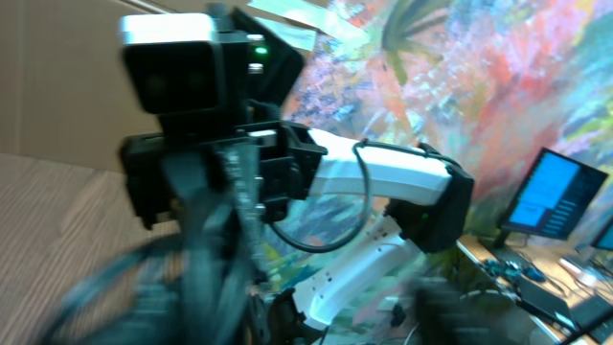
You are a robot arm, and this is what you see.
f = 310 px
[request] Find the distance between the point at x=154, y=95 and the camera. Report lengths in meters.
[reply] 0.15m
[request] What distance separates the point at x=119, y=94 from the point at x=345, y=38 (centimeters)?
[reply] 60cm
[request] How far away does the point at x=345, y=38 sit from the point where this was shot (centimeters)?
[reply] 85cm
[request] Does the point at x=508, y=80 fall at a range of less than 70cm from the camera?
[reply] Nope
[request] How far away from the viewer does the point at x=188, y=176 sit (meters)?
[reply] 0.16m
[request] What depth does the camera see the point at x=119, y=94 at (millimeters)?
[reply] 748mm
